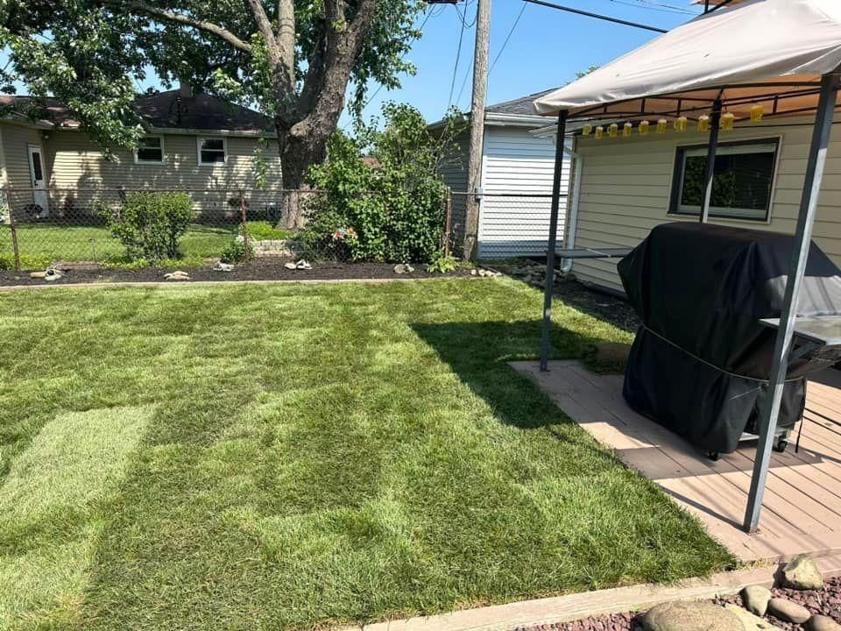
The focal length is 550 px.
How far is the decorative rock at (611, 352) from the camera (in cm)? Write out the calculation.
Edges: (596, 346), (629, 349)
Actual size ≈ 31.2 cm
Size in the image = √((629 - 596)² + (349 - 346)²) = 33 px
Depth = focal length · actual size / size in the image = 550 · 31.2 / 33 = 520.0 cm
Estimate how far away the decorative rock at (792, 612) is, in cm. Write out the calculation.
Edges: (769, 601), (809, 620)
Actual size ≈ 17.6 cm
Size in the image = √((809 - 769)² + (620 - 601)²) = 44 px
Depth = focal length · actual size / size in the image = 550 · 17.6 / 44 = 220.0 cm
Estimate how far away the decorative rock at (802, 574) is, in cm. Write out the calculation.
Edges: (782, 577), (823, 577)
Actual size ≈ 17.2 cm
Size in the image = 823 - 782 = 41 px
Depth = focal length · actual size / size in the image = 550 · 17.2 / 41 = 230.7 cm
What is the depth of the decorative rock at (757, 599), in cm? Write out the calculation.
Edges: (740, 595), (772, 595)
Actual size ≈ 12.7 cm
Size in the image = 772 - 740 = 32 px
Depth = focal length · actual size / size in the image = 550 · 12.7 / 32 = 218.3 cm
